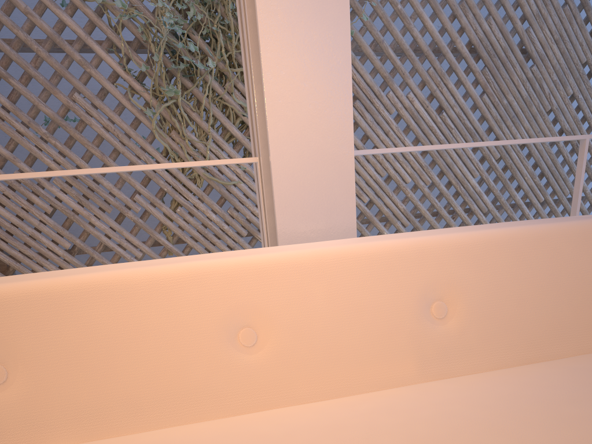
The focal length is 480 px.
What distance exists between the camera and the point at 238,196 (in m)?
2.49

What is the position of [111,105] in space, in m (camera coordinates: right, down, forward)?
(-1.22, -0.71, 3.69)

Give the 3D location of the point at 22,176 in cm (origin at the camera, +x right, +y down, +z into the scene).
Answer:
(-46, -7, 89)

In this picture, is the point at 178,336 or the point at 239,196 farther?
the point at 239,196

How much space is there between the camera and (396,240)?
568 millimetres

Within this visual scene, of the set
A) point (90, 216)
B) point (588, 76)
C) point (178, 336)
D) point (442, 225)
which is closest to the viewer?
point (178, 336)

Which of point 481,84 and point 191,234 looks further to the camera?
point 481,84

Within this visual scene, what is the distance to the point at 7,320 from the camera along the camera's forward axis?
447mm

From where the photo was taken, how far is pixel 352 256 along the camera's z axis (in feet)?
1.77

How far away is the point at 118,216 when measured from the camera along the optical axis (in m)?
2.35

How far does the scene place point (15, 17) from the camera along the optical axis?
356 cm

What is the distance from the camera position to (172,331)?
0.47m

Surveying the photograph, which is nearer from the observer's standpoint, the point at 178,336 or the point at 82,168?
the point at 178,336

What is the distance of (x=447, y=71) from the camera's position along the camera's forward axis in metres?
2.96

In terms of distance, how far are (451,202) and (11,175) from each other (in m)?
2.45

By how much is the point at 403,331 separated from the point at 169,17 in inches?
83.4

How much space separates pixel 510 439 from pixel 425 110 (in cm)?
267

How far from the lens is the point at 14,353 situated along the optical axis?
1.44 feet

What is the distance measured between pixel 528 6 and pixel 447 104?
25.2 inches

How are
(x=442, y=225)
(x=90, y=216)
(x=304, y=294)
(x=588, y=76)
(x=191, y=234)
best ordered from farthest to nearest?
(x=442, y=225)
(x=588, y=76)
(x=191, y=234)
(x=90, y=216)
(x=304, y=294)

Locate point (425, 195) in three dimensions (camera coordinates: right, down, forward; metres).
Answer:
(0.71, -0.13, 2.88)

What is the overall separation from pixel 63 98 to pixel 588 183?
302 cm

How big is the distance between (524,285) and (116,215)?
11.4 feet
